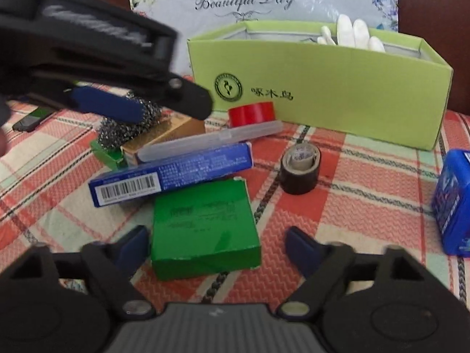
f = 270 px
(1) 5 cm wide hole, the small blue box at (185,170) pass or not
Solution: Yes.
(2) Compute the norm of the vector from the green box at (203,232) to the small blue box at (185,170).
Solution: 4.4 cm.
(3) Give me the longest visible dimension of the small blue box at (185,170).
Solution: 11.1 cm.
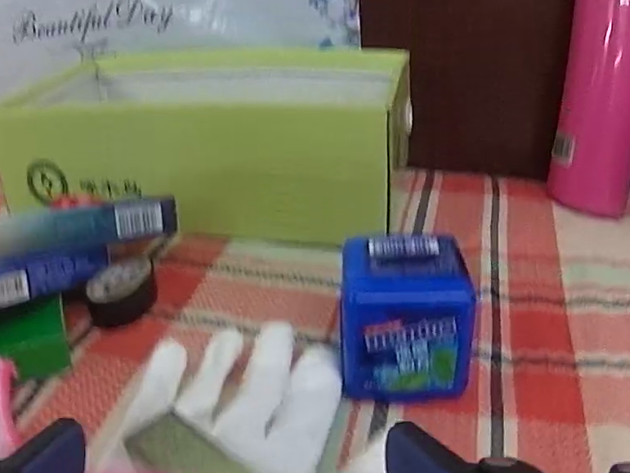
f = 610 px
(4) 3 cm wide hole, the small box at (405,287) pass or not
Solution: No.
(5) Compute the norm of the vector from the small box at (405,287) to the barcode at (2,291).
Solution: 18.4 cm.
